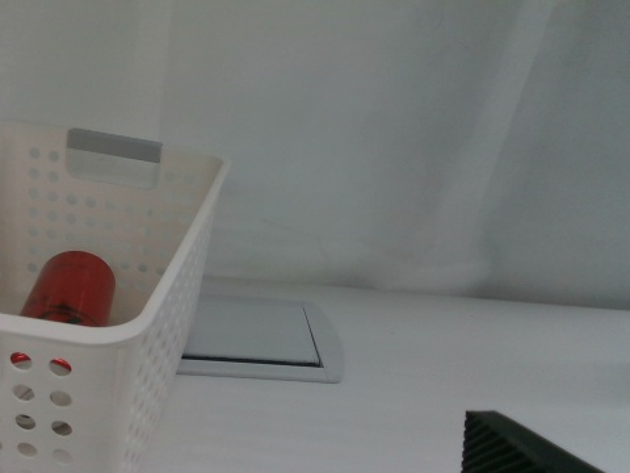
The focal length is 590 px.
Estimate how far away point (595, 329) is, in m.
0.537
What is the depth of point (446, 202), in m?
0.575
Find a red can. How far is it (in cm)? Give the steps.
Location: (70, 297)
Opposite edges: (37, 280), (113, 294)
Apparent size = sqrt((113 - 37)^2 + (294 - 280)^2) = 77 px
Physical size: about 5.2 cm
Distance from the camera = focal length * physical size / apparent size = 590 * 5.2 / 77 = 39.8 cm
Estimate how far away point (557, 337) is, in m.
0.519
